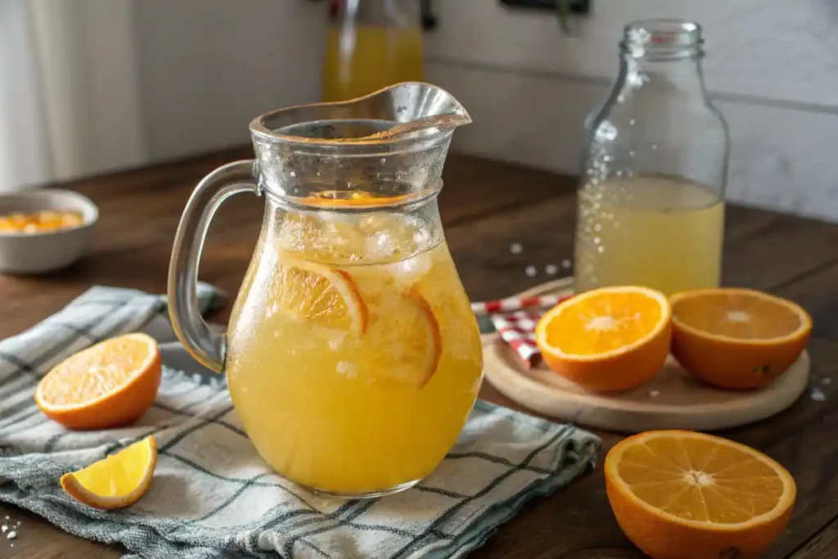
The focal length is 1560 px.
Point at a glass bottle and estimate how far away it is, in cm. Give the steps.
Position in the image: (655, 168)
Edges: (644, 286), (667, 20)
Span in the image = √((667 - 644)² + (286 - 20)²) = 267 px
True span ≈ 17.0 cm
Distance = focal length · true span / span in the image = 1560 · 17.0 / 267 = 99.3 cm
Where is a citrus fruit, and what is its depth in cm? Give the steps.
Position in the image: (736, 335)
Edges: (673, 332), (807, 340)
Span in the image = √((807 - 673)² + (340 - 332)²) = 134 px
True span ≈ 7.7 cm
Distance = focal length · true span / span in the image = 1560 · 7.7 / 134 = 89.6 cm
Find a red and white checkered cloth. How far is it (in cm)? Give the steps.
Position in the image: (519, 321)
Edges: (473, 303), (534, 327)
Span in the image = √((534 - 473)² + (327 - 303)²) = 66 px
True span ≈ 4.2 cm
Distance = focal length · true span / span in the image = 1560 · 4.2 / 66 = 99.3 cm
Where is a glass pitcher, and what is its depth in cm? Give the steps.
Position in the image: (343, 294)
Edges: (340, 103), (346, 495)
Span in the image = √((346 - 340)² + (495 - 103)²) = 392 px
True span ≈ 19.0 cm
Distance = focal length · true span / span in the image = 1560 · 19.0 / 392 = 75.6 cm
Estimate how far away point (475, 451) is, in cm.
81.7
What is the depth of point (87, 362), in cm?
87.1
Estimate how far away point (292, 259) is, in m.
0.76
